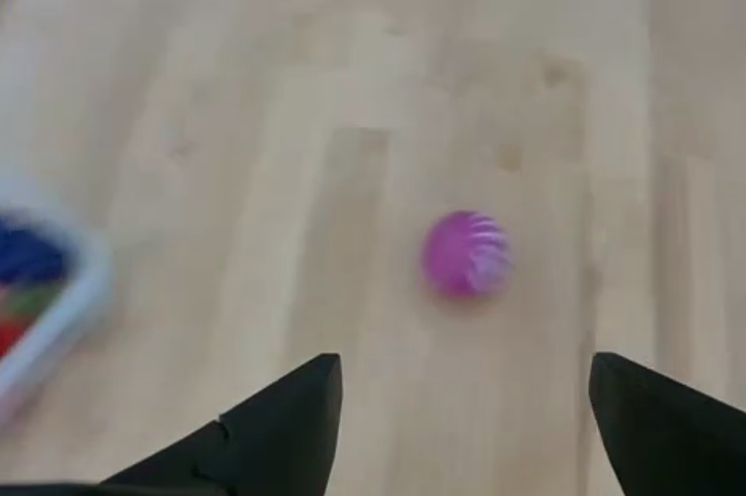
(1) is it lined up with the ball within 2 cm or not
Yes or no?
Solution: No
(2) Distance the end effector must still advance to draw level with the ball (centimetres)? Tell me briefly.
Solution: 20.5 cm.
